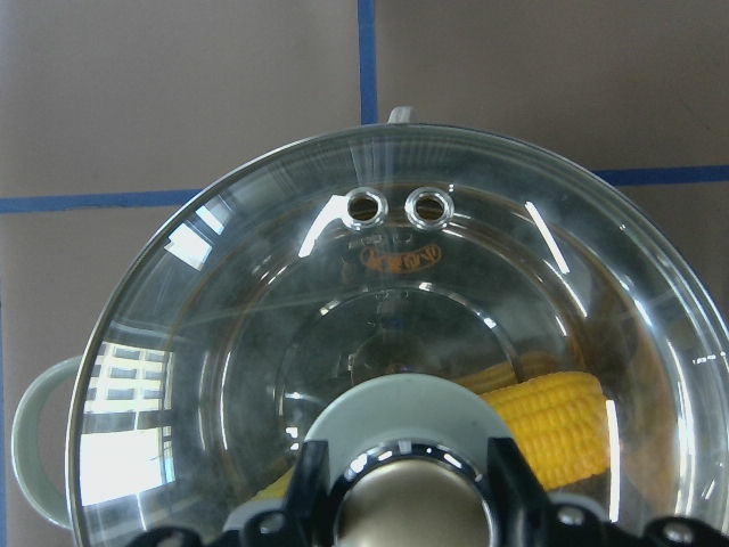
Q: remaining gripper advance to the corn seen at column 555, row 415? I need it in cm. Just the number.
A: 6.4
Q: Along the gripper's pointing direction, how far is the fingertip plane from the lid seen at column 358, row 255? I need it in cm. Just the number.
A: 10.6
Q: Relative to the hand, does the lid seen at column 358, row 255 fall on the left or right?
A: left
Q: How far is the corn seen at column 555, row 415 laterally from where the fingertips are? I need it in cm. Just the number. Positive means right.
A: 6.8
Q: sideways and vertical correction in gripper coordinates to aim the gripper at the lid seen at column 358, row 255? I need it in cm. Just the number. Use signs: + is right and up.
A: -1.7, 5.8
